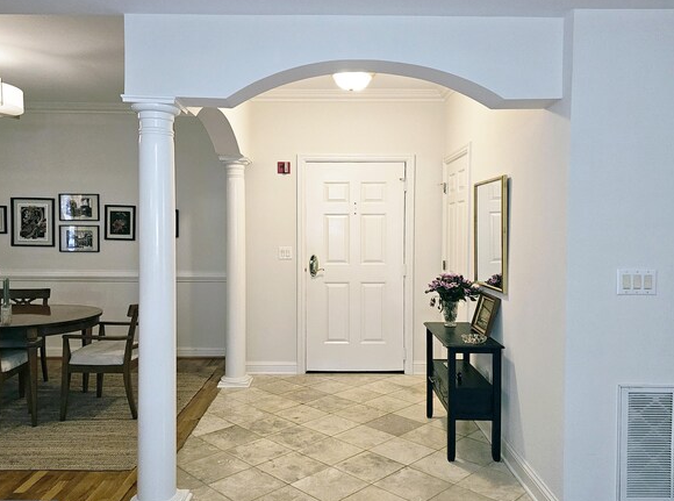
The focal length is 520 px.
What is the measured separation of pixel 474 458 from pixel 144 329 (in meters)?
2.07

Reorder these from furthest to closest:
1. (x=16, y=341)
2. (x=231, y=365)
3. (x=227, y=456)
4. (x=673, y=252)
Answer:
(x=231, y=365), (x=16, y=341), (x=227, y=456), (x=673, y=252)

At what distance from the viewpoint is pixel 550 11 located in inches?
92.2

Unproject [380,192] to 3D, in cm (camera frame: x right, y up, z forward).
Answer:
(41, 55, 490)

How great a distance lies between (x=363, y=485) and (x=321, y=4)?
2.42 m

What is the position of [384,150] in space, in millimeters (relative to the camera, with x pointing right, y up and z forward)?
(441, 936, 4865)

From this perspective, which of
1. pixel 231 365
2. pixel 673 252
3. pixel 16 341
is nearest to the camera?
pixel 673 252

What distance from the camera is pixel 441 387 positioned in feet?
11.0

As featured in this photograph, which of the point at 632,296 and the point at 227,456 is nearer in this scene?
the point at 632,296

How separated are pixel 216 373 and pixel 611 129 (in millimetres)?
3968

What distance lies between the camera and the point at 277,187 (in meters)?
4.88

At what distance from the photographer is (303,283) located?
16.0ft

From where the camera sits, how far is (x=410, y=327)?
491 cm

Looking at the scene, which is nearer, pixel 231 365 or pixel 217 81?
pixel 217 81

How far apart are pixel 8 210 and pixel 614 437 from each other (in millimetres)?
5820

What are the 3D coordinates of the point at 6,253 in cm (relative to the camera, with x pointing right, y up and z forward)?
(-348, -4, 555)

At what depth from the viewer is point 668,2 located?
7.32 feet

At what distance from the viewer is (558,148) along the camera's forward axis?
245 cm

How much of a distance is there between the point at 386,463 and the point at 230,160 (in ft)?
9.22

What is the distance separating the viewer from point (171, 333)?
2.56m

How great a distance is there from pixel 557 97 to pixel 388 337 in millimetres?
3010

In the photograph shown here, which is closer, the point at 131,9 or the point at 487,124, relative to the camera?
the point at 131,9

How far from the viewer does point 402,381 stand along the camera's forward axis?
4.72 m
